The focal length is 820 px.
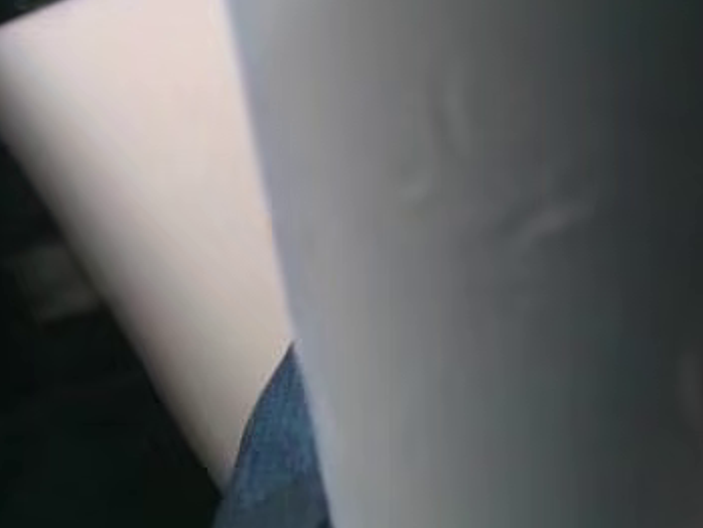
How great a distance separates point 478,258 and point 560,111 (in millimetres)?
14

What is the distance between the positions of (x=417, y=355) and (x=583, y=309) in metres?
0.02

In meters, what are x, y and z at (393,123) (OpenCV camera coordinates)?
(0.003, -0.011, 0.065)

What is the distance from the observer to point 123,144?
582 millimetres

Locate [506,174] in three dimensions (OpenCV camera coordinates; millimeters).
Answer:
(12, -7, 62)

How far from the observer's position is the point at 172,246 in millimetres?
621

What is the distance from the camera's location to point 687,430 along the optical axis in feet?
0.23

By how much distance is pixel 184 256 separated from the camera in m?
0.62

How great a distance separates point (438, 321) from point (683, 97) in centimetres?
2.8

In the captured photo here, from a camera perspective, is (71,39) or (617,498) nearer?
(617,498)

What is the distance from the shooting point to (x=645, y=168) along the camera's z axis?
5.9cm

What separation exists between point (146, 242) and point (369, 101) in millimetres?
575

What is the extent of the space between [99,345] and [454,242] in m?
0.60

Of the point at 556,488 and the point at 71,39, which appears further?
the point at 71,39

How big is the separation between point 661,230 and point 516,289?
0.041ft

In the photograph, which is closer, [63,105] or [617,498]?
[617,498]

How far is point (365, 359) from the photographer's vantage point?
0.08 meters

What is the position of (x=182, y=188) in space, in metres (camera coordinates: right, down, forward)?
(-0.122, -0.055, 0.596)

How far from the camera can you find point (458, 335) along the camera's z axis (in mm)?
71

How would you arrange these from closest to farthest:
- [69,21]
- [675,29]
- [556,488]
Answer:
[675,29] → [556,488] → [69,21]

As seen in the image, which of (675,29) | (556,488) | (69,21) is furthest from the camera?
(69,21)

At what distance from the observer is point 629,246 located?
0.06 metres

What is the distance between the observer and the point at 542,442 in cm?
7.2
